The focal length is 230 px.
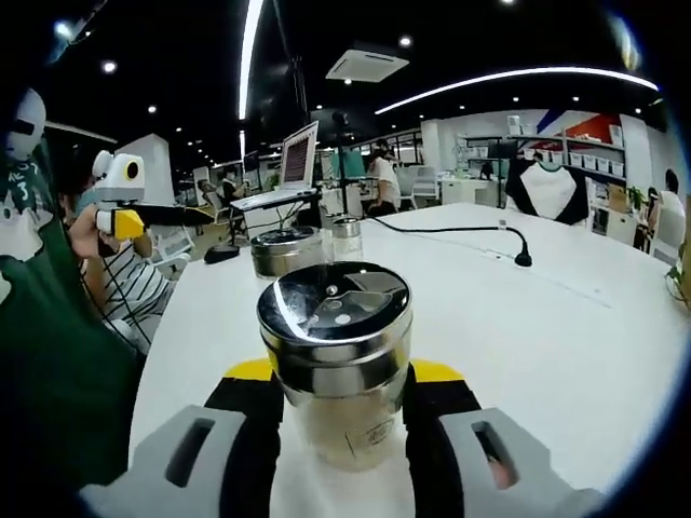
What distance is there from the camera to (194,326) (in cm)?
25.3

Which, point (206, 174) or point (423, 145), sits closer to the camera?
point (206, 174)

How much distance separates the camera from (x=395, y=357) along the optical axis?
2.48 inches

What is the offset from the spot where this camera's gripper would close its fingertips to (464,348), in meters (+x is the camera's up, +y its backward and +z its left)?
(-0.031, -0.056, -0.104)

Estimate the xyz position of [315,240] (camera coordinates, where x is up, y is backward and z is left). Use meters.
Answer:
(0.012, -0.152, 0.019)

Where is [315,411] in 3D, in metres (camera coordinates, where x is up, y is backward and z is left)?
(-0.055, -0.067, 0.010)

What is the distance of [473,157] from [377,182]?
3946mm

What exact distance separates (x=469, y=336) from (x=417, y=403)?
0.557 feet

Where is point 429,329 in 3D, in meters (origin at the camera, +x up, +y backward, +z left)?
(-0.075, -0.220, -0.090)

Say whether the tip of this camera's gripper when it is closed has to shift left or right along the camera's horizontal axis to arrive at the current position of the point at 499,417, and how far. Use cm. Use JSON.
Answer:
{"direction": "right", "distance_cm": 3.7}

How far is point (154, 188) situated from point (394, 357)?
468.0cm

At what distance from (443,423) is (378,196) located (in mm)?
2308

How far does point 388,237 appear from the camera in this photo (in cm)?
54.4

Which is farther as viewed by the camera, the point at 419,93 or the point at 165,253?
the point at 419,93

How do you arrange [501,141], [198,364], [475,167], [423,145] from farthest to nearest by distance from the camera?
[423,145]
[475,167]
[501,141]
[198,364]

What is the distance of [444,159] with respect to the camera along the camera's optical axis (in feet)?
17.20

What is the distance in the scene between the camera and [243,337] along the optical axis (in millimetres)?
235

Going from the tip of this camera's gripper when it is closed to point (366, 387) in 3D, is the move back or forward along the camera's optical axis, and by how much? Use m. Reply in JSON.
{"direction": "back", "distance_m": 0.066}

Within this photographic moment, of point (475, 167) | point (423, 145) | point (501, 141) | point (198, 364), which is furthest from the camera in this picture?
point (423, 145)

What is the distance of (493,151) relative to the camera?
2.81m

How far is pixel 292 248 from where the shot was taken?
141mm

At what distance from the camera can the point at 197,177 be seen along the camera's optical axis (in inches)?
181.83

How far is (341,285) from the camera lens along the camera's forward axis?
0.08 meters

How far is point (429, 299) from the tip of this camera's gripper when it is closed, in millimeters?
175

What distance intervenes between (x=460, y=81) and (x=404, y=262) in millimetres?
4189

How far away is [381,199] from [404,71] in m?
2.84
